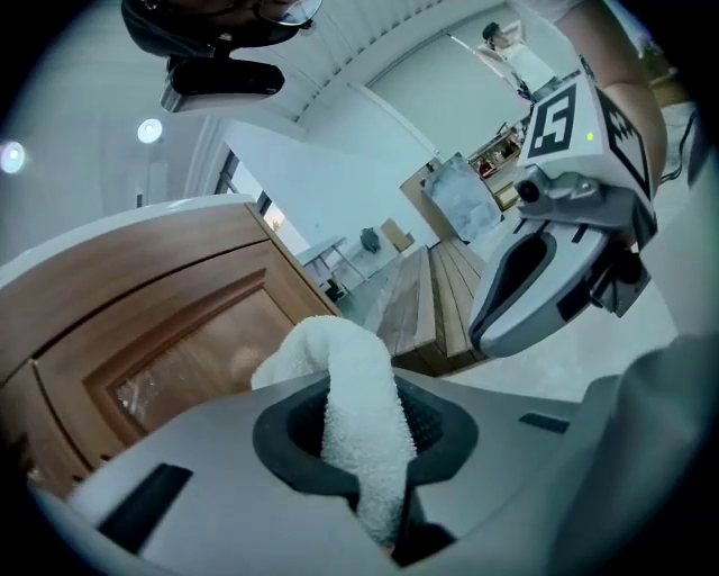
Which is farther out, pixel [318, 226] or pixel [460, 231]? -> pixel [318, 226]
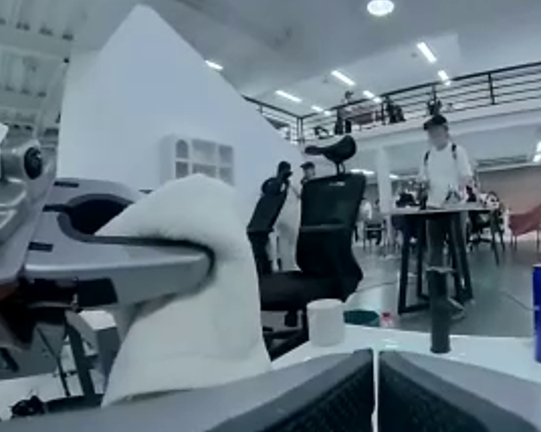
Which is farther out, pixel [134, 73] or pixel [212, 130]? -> pixel [212, 130]
